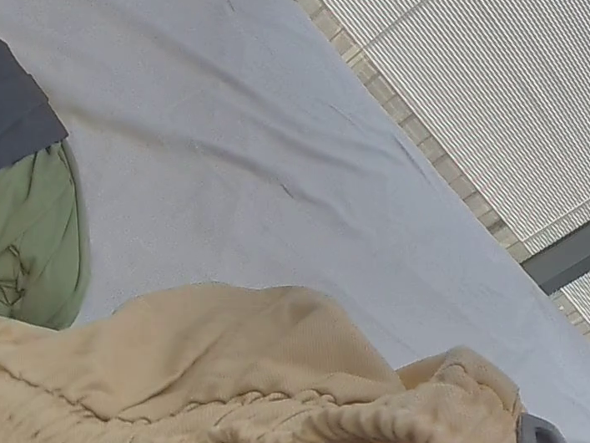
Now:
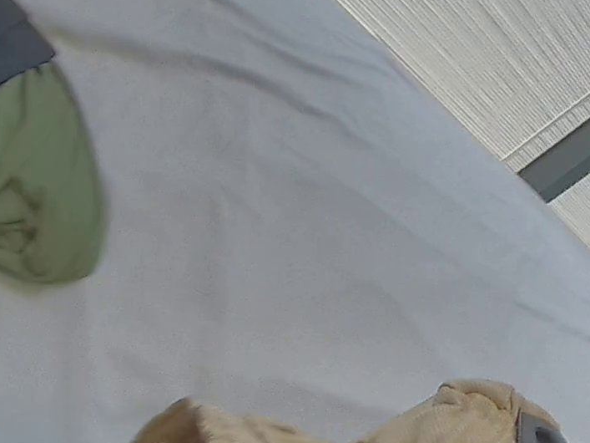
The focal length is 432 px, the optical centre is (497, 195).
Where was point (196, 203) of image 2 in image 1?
[172, 279]
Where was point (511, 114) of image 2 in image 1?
[535, 194]
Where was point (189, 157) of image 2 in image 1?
[175, 235]
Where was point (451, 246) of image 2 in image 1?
[431, 334]
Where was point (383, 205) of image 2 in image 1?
[365, 289]
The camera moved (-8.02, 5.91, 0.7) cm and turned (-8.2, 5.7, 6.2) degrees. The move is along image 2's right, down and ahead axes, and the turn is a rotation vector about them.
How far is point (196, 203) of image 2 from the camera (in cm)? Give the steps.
Match in image 1: (172, 279)
Lens distortion: too large to triangulate
Depth ≈ 31.4 cm
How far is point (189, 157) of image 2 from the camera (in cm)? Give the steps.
Match in image 1: (175, 235)
Lens distortion: too large to triangulate
Depth ≈ 33.2 cm
